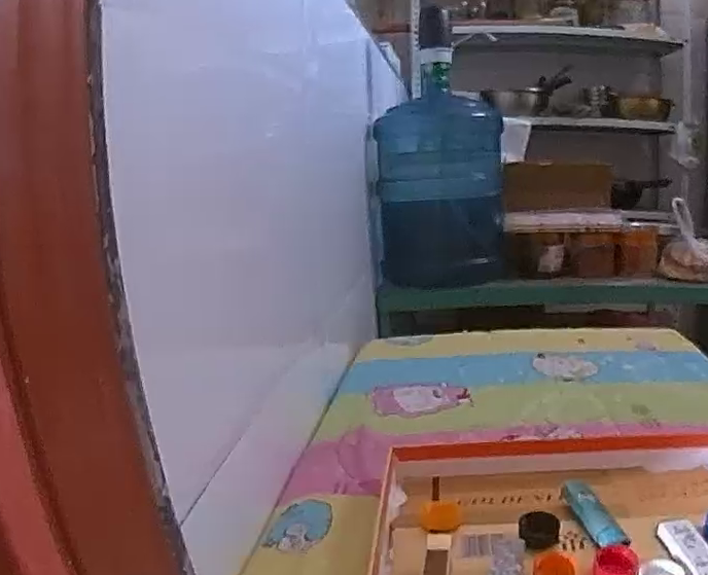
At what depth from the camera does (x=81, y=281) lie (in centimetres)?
29.5

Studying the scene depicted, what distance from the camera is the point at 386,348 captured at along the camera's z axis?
3.114 feet

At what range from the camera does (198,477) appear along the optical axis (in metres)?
0.393

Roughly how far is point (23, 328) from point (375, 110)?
3.994ft

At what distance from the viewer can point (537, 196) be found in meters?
1.374

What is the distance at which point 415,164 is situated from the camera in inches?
50.69

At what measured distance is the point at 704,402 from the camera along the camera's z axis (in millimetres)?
633

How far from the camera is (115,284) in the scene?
0.325m

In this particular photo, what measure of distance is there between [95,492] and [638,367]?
0.690 meters

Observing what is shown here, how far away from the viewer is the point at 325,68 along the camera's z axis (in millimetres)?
886

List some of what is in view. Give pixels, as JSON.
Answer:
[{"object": "water jug", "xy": [438, 186]}]

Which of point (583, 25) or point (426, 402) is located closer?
point (426, 402)

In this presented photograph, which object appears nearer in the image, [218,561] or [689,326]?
[218,561]

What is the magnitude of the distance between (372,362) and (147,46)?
2.002ft

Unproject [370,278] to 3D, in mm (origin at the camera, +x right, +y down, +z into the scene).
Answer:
(32, -18, 1244)

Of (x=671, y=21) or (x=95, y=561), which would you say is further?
(x=671, y=21)

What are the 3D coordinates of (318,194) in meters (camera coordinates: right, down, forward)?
(-0.048, -0.121, 0.821)

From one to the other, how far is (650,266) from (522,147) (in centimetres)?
52.3
